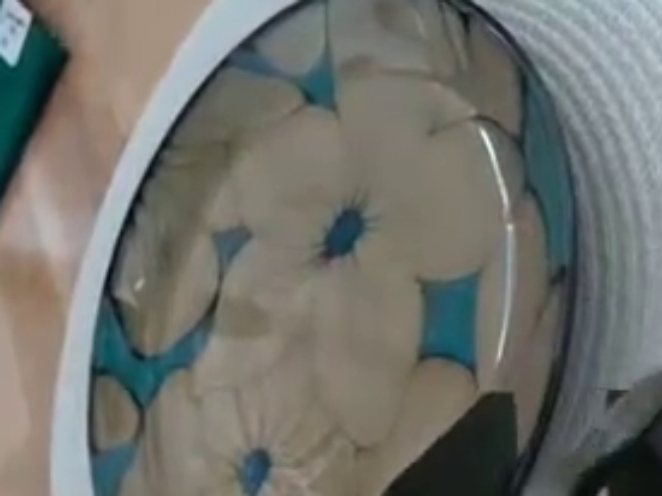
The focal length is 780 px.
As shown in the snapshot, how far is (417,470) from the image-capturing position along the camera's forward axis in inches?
2.99

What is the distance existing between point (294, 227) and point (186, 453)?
0.088 m

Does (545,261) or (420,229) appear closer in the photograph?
(545,261)

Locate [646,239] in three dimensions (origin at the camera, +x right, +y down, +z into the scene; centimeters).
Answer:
(7.8, -0.2, 18.4)

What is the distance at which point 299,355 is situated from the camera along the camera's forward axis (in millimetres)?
257

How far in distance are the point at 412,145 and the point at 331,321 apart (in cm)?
6.1

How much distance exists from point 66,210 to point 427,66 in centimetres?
26.7

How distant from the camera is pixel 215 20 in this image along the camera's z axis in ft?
1.236

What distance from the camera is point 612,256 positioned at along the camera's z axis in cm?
19.0

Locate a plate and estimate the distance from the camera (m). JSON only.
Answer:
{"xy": [321, 285], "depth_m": 0.258}

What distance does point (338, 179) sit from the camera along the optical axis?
26.4cm

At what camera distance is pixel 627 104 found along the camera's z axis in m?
0.199

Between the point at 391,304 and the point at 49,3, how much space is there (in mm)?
401

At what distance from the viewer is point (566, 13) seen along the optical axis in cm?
22.3

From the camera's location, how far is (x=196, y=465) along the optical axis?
0.277 meters

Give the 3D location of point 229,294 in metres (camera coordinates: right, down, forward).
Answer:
(-0.035, 0.017, 0.293)

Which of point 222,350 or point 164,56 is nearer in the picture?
point 222,350

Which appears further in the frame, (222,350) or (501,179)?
(222,350)
